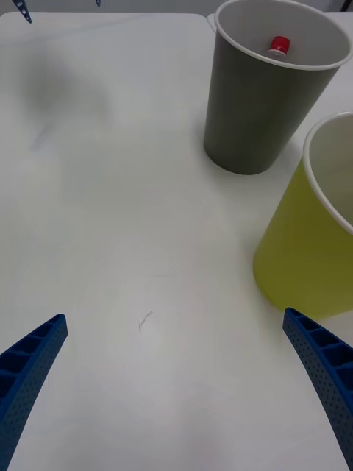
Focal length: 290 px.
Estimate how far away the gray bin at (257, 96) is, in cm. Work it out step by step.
Real size ≈ 17.4 cm
Edges: (210, 82), (322, 92)
Size in pixels = √((322 − 210)² + (92 − 82)²) = 112 px
Depth = focal length × real size / size in pixels = 290 × 17.4 / 112 = 45.1 cm
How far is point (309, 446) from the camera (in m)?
0.35
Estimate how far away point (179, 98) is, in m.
0.67
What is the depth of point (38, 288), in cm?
39.9
